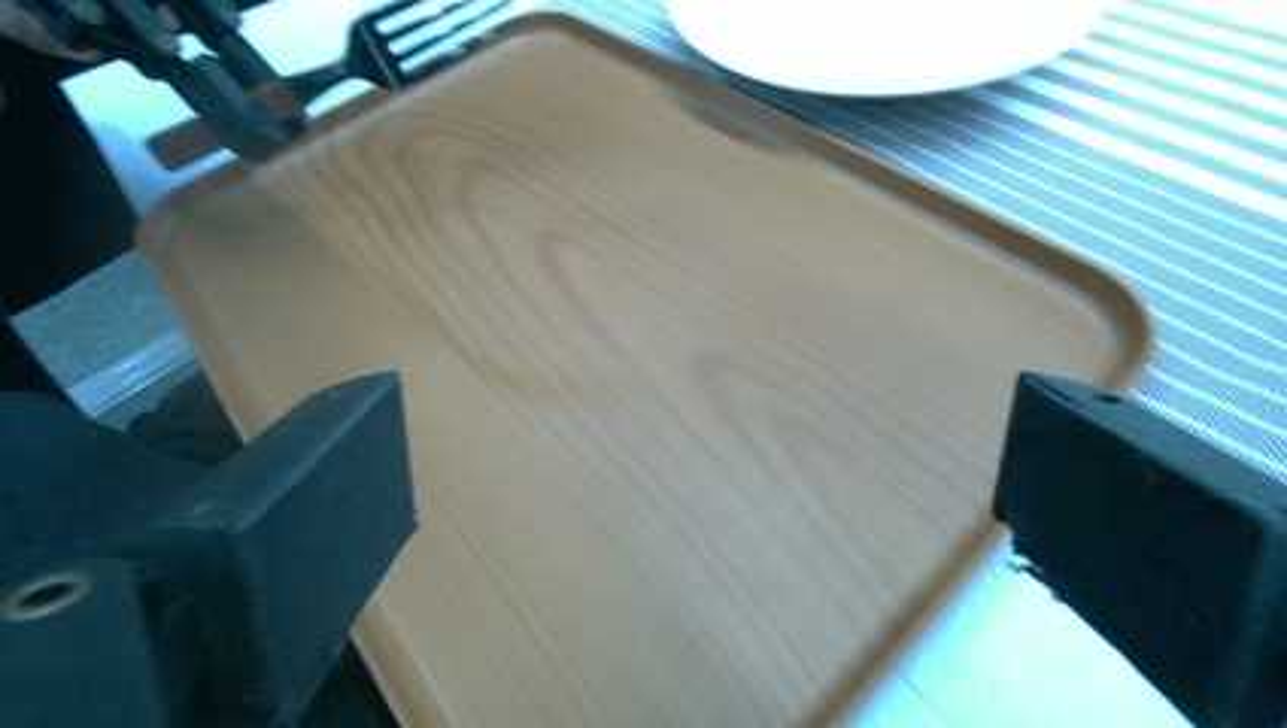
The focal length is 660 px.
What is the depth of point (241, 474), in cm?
6.7
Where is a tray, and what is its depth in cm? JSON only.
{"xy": [708, 329], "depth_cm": 25.1}
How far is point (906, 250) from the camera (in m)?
0.263
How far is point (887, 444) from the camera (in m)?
0.214
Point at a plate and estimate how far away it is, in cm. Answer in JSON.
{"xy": [824, 47], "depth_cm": 34.8}
